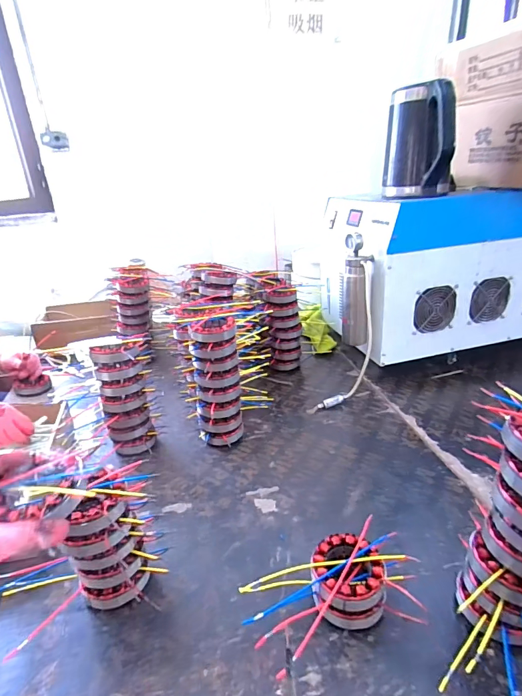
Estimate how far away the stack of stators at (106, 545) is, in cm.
48.7
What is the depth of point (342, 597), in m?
0.433
